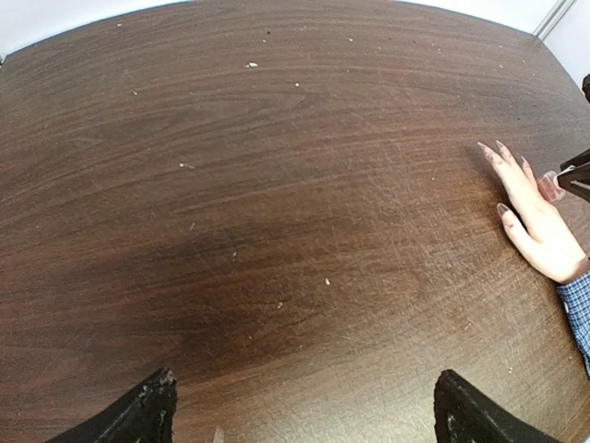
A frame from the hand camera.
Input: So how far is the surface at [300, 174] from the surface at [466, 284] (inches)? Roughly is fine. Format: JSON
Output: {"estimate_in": 7}
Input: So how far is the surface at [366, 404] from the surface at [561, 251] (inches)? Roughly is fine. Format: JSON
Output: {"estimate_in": 10}
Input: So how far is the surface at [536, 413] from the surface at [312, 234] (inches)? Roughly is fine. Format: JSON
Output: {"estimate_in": 11}
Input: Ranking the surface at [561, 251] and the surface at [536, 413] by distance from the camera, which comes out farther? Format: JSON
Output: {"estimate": "surface at [561, 251]"}
